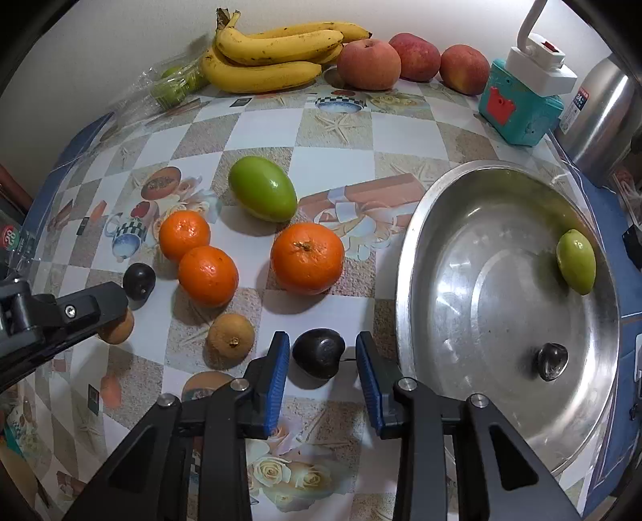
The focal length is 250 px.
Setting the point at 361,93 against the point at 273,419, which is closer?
the point at 273,419

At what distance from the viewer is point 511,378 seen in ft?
0.379

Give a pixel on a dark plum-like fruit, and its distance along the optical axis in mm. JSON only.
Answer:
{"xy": [319, 353], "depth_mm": 116}

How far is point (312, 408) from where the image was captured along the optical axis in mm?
122

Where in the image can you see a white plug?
(540, 72)

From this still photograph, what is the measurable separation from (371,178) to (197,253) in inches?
5.12

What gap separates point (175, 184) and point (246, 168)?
0.319 feet

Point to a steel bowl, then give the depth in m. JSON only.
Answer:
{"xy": [417, 257], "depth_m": 0.118}

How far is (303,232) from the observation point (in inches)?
4.84

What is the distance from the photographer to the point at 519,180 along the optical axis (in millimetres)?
135

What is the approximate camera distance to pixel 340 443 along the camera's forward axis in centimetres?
11.4

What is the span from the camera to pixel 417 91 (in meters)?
0.217

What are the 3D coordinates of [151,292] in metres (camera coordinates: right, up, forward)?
(-0.125, -0.013, 0.152)

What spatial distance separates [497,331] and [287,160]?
0.654ft

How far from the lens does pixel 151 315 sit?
0.146 meters

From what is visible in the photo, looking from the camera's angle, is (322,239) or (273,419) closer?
(273,419)

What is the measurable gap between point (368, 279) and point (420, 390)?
0.082m

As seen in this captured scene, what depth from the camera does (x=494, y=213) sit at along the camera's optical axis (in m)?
0.150

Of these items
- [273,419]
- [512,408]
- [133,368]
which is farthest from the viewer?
[133,368]

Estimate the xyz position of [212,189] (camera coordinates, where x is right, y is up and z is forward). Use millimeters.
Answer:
(-87, 70, 178)

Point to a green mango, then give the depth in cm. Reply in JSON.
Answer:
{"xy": [263, 194], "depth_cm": 13.9}

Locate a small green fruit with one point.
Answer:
(576,261)

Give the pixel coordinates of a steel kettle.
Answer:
(598, 120)
